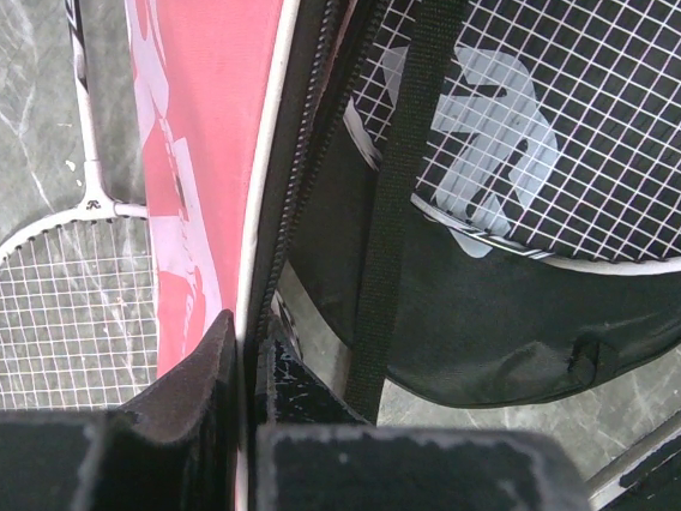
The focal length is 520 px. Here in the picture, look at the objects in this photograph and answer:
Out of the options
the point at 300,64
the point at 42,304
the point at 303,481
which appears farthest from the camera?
the point at 42,304

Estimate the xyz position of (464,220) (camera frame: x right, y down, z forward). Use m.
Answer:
(0.061, -0.018, 0.269)

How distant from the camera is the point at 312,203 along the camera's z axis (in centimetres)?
26.2

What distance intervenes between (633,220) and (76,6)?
30.4cm

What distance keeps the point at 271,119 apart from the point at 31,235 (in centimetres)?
22.7

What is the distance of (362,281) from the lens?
10.38 inches

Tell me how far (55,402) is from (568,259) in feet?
0.96

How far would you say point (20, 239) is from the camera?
266 millimetres

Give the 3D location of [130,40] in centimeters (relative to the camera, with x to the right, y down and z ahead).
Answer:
(-11.2, -11.5, 26.5)

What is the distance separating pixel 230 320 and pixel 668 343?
234 mm

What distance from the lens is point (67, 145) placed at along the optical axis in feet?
0.90

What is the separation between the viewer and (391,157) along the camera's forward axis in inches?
10.31

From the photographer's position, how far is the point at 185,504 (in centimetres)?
4.9

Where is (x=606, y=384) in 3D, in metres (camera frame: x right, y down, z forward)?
(0.138, 0.068, 0.289)

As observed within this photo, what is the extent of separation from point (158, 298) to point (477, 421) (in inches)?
7.43

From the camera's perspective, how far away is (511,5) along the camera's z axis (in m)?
0.26

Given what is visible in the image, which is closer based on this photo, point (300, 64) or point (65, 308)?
point (300, 64)

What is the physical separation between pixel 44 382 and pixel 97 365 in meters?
0.04

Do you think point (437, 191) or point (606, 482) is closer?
point (437, 191)

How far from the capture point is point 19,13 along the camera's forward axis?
265 mm

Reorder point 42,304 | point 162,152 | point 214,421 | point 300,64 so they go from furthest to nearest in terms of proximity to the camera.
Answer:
point 42,304 > point 162,152 > point 300,64 > point 214,421

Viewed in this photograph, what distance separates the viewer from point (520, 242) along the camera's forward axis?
26.7 cm

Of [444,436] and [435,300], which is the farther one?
[435,300]
